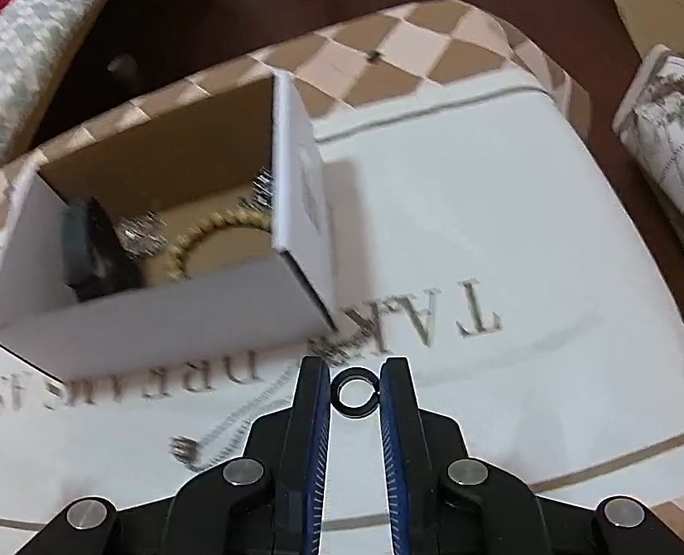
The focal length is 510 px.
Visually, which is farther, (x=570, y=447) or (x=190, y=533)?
(x=570, y=447)

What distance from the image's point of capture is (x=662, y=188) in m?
0.563

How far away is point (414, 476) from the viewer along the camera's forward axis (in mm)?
77

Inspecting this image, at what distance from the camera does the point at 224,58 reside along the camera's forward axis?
1270mm

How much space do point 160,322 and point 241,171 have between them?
12.3 cm

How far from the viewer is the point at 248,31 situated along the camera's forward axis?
4.316 ft

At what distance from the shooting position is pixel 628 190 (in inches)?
29.09

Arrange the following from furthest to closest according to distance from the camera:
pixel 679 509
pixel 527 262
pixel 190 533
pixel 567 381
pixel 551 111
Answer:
pixel 551 111, pixel 527 262, pixel 567 381, pixel 679 509, pixel 190 533

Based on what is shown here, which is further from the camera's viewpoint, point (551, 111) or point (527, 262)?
point (551, 111)

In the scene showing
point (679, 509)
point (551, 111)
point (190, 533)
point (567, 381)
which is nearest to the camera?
point (190, 533)

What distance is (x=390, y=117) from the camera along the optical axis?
31.1cm

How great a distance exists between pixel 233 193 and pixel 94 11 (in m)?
0.921

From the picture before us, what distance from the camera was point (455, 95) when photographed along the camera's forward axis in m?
0.307

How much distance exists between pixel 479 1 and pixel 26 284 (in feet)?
4.041

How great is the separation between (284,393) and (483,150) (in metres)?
0.171

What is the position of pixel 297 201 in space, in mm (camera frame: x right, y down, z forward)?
(-19, -32, 215)

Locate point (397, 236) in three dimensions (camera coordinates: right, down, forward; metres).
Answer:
(0.029, -0.021, 0.263)

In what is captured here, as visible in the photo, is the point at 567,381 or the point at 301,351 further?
the point at 301,351

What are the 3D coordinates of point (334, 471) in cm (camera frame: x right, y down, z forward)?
(-0.3, 8.4, 20.9)

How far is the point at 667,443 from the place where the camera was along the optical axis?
16.9cm

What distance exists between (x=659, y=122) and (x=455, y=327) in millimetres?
518

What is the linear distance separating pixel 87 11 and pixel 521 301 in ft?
3.357

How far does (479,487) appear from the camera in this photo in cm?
7.3
